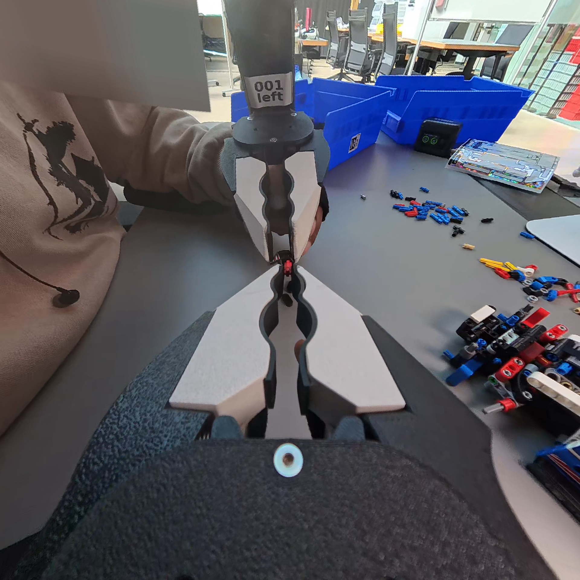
Check whether the distance from the camera to the spot at (338, 143) is below 20 centimetres.
a: No
b: Yes
a
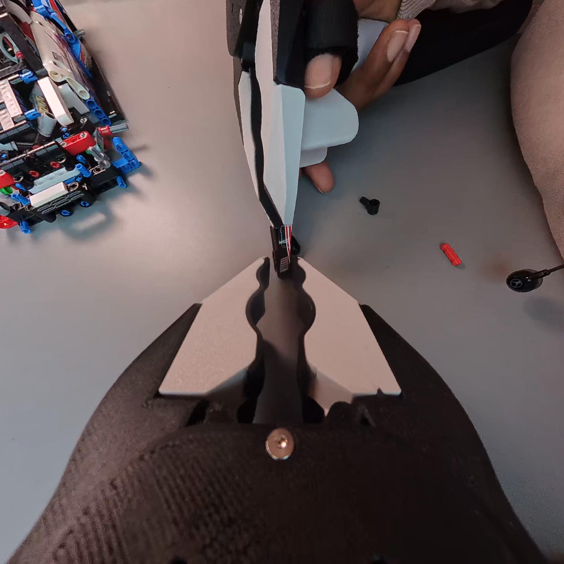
Check whether the distance from the camera to the spot at (555, 333) is below 7 centimetres.
a: No
b: Yes
a
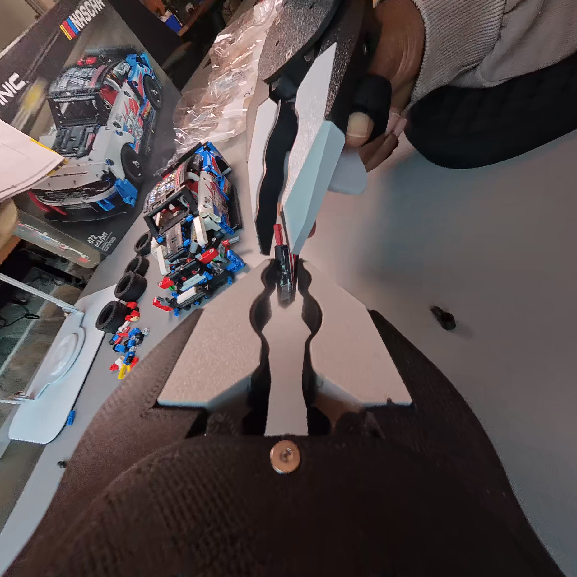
Check whether the distance from the camera to the spot at (160, 92) is below 20 centimetres.
a: No
b: Yes
a
